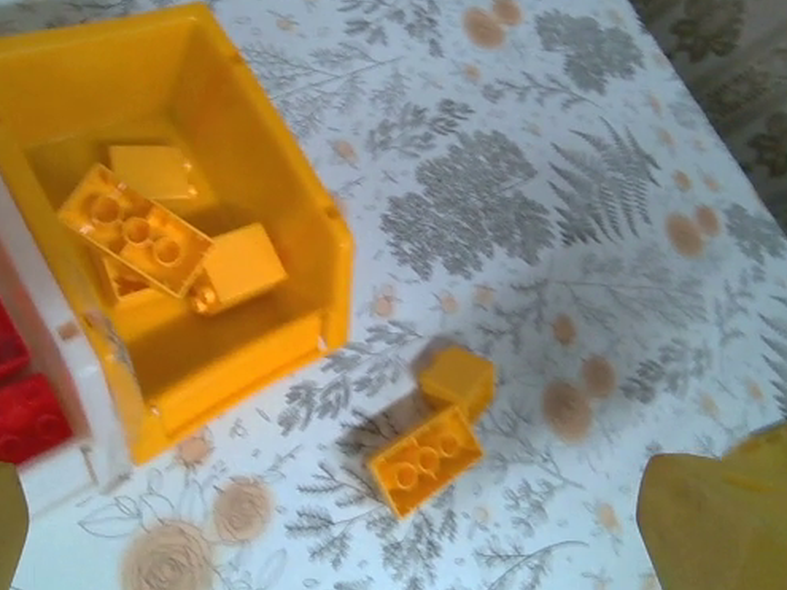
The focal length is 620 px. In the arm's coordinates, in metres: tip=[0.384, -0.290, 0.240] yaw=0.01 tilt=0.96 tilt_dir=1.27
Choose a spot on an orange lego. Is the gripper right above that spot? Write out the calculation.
Orange lego: pixel (433, 454)
Where the gripper would land: (136, 529)
Error right in the image: about 0.145 m
Error up in the image: about 0.037 m
Image right, in the arm's axes = (cos(yaw), sin(yaw)) = (cos(0.01), sin(0.01)) = (1.000, 0.010)
Image up, in the arm's axes = (-sin(yaw), cos(yaw)) = (-0.010, 1.000)
Move = error right * image right + error up * image up = 0.145 * (1.000, 0.010) + 0.037 * (-0.010, 1.000) = (0.145, 0.038) m
Goal = tip + move = (0.384, -0.290) + (0.145, 0.038) = (0.529, -0.252) m
Distance to move = sqrt(0.145^2 + 0.038^2) = 0.150 m
Lined up (within 0.02 m)? 0.150 >= 0.02, so no
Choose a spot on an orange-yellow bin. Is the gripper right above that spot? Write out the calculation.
Orange-yellow bin: pixel (58, 96)
Where the gripper would land: (136, 529)
Error right in the image: about -0.064 m
Error up in the image: about 0.185 m
Image right, in the arm's axes = (cos(yaw), sin(yaw)) = (cos(0.01), sin(0.01)) = (1.000, 0.010)
Image up, in the arm's axes = (-sin(yaw), cos(yaw)) = (-0.010, 1.000)
Move = error right * image right + error up * image up = -0.064 * (1.000, 0.010) + 0.185 * (-0.010, 1.000) = (-0.066, 0.184) m
Goal = tip + move = (0.384, -0.290) + (-0.066, 0.184) = (0.318, -0.106) m
Distance to move = sqrt((-0.066)^2 + 0.184^2) = 0.195 m
Lined up (within 0.02 m)? 0.195 >= 0.02, so no
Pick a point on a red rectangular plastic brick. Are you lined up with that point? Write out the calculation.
Red rectangular plastic brick: pixel (13, 425)
Where the gripper would land: (136, 529)
Error right in the image: about -0.058 m
Error up in the image: about 0.039 m
Image right, in the arm's axes = (cos(yaw), sin(yaw)) = (cos(0.01), sin(0.01)) = (1.000, 0.010)
Image up, in the arm's axes = (-sin(yaw), cos(yaw)) = (-0.010, 1.000)
Move = error right * image right + error up * image up = -0.058 * (1.000, 0.010) + 0.039 * (-0.010, 1.000) = (-0.058, 0.038) m
Goal = tip + move = (0.384, -0.290) + (-0.058, 0.038) = (0.326, -0.252) m
Distance to move = sqrt((-0.058)^2 + 0.038^2) = 0.069 m
Lined up (within 0.02 m)? 0.069 >= 0.02, so no
